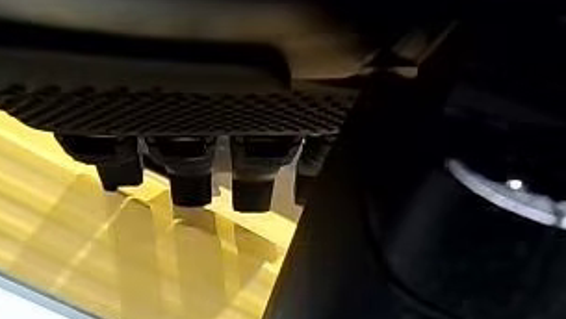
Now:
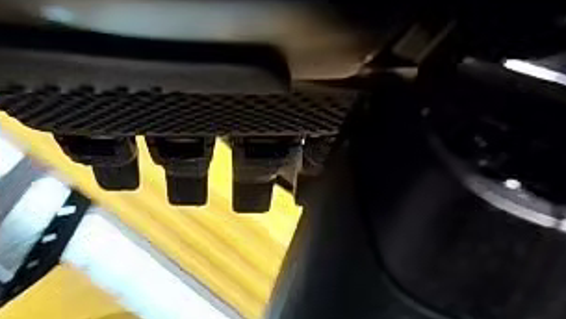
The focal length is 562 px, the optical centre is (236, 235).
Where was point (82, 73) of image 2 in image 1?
on the gripper
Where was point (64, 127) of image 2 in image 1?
on the gripper
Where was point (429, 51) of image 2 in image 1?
on the gripper
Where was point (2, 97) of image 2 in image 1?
on the gripper
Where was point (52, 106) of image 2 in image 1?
on the gripper
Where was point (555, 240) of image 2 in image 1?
on the gripper
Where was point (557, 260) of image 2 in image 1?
on the gripper
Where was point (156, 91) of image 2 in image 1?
on the gripper
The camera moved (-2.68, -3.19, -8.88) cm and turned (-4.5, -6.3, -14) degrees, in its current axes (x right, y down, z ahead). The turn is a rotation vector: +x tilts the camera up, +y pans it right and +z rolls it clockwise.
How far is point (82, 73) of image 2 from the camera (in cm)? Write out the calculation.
Match in image 1: it moves with the camera, so can't triangulate
Depth ≈ 6.9 cm
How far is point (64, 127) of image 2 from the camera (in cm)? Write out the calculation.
Match in image 1: it moves with the camera, so can't triangulate
Depth ≈ 9.6 cm
